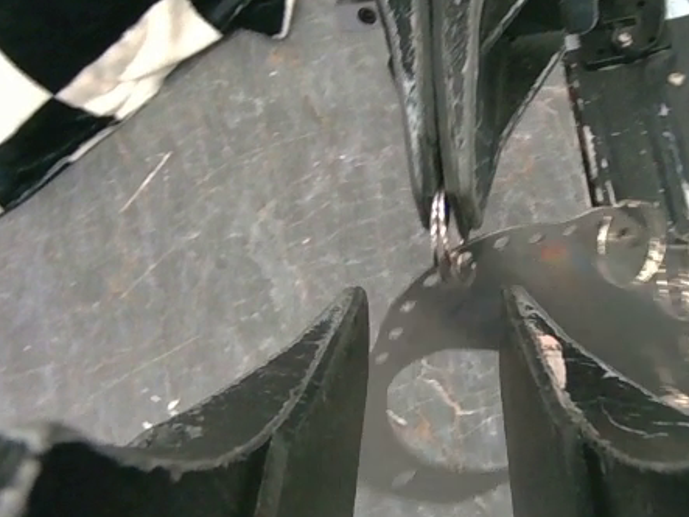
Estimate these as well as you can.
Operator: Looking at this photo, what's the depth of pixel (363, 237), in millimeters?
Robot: Around 530 mm.
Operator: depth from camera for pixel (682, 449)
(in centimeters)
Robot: Around 6.5 cm.
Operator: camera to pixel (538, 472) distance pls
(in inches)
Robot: Around 3.6 in.
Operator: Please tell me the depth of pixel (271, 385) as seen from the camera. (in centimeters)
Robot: Around 9.7 cm.
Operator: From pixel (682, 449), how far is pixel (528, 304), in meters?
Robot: Around 0.066 m.
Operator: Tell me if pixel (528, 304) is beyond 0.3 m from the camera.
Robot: No.
